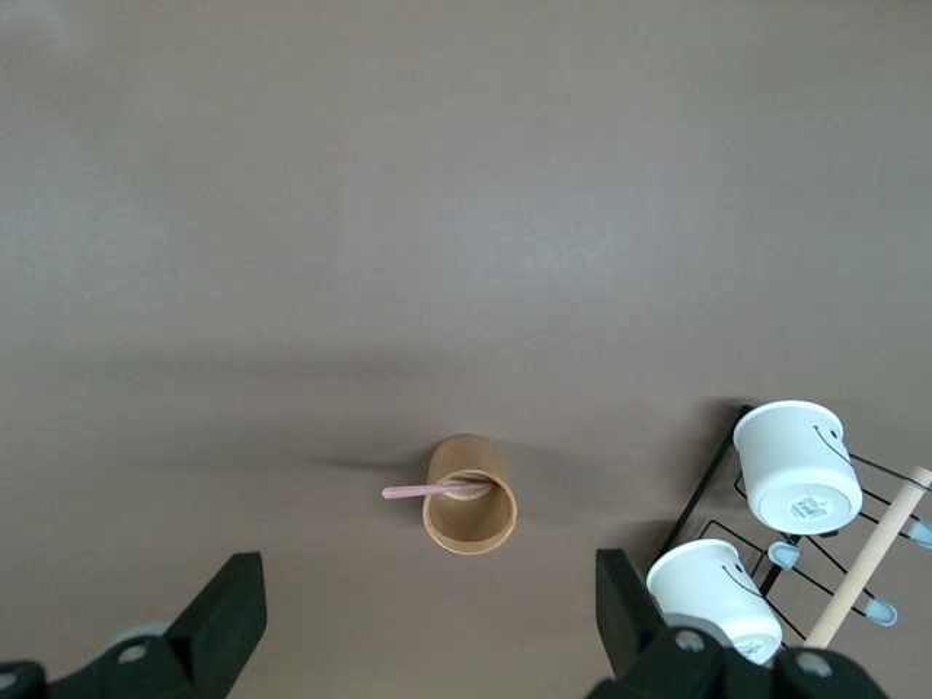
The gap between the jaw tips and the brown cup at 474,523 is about 0.401 m.
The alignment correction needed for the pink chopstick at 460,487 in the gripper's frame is 0.006 m right and 0.108 m down.
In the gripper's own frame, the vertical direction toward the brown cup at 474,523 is down.
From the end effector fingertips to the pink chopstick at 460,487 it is 0.369 m.
